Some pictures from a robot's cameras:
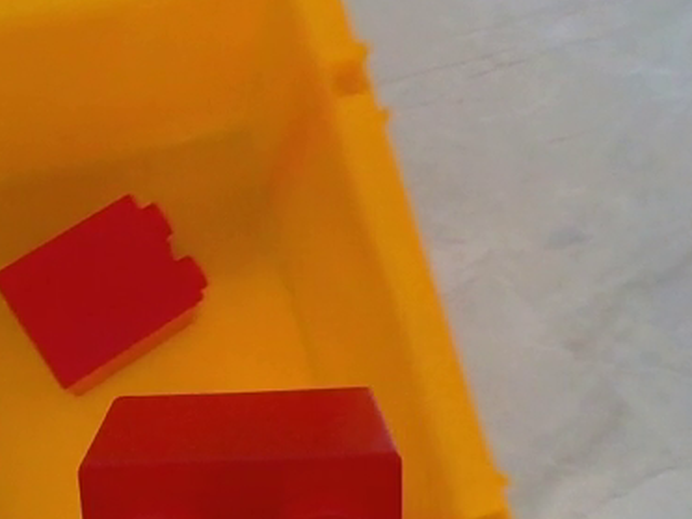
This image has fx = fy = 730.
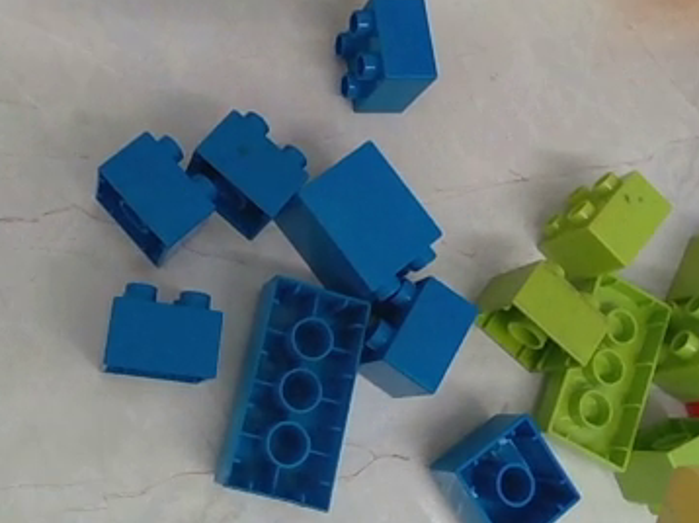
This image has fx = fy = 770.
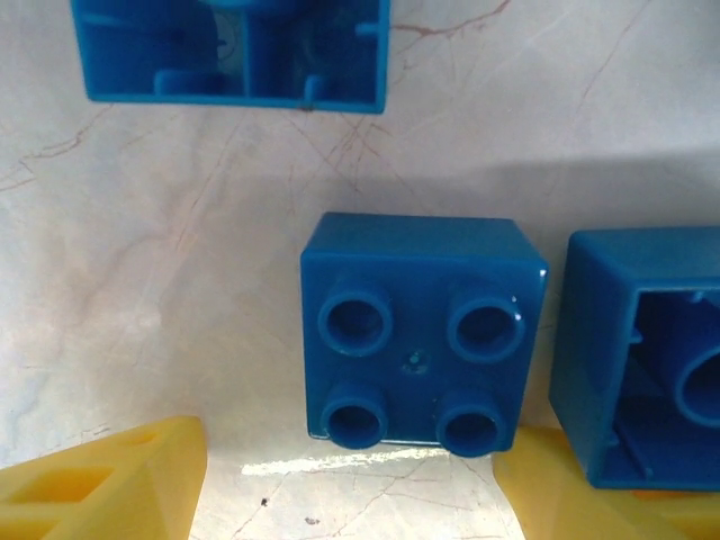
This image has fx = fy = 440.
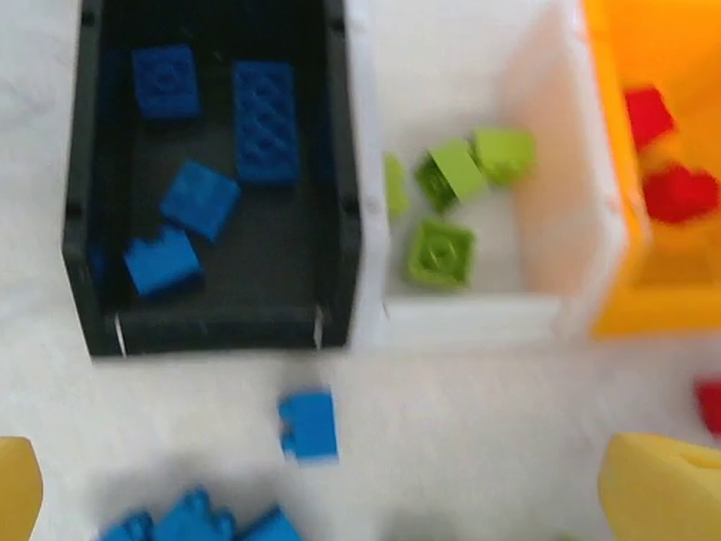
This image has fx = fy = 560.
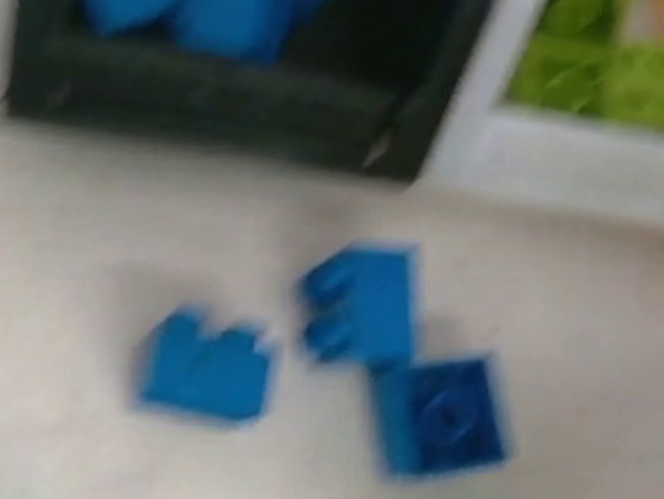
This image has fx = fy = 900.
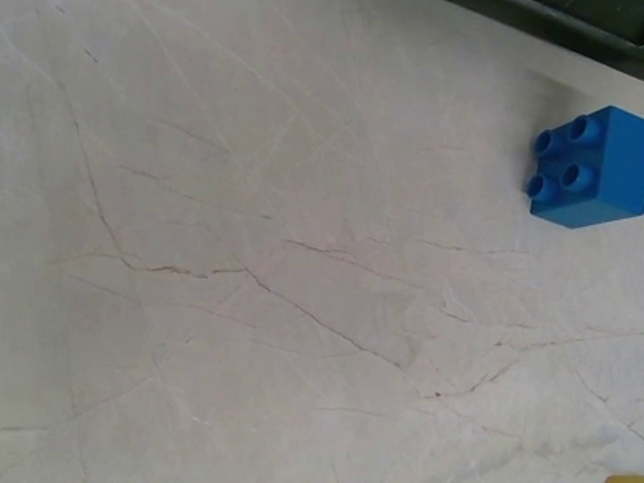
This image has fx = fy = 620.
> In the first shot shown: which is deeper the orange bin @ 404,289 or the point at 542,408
the point at 542,408
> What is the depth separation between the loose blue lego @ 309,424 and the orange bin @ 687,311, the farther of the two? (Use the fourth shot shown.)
40 mm
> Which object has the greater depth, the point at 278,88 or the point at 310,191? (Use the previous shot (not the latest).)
the point at 310,191
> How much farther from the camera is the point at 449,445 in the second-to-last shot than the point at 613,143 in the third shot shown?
197 mm
